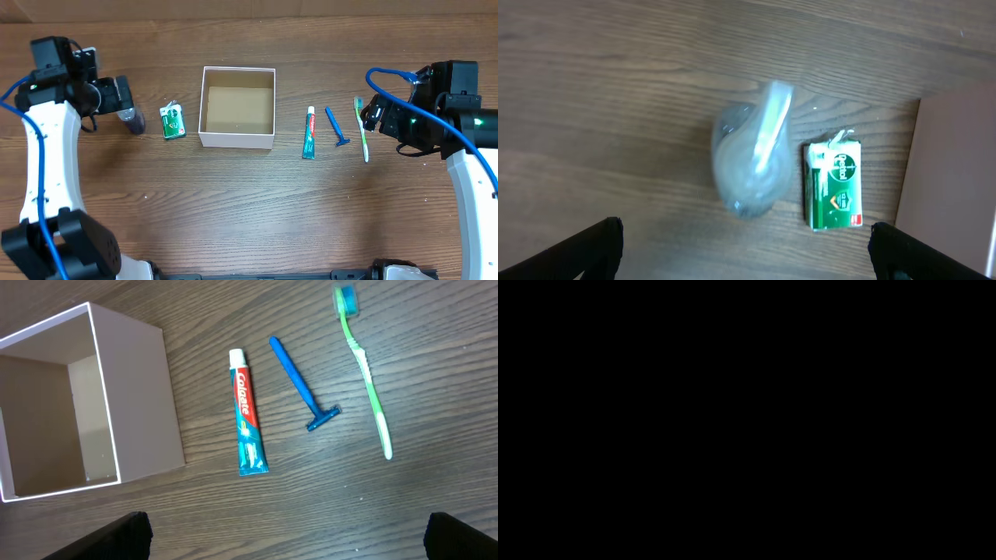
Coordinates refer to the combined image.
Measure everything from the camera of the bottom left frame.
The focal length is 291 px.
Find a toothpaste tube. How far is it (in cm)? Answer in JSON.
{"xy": [246, 411], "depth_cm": 33.3}
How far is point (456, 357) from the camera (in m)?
0.281
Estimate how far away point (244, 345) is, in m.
0.351
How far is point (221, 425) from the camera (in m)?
0.364
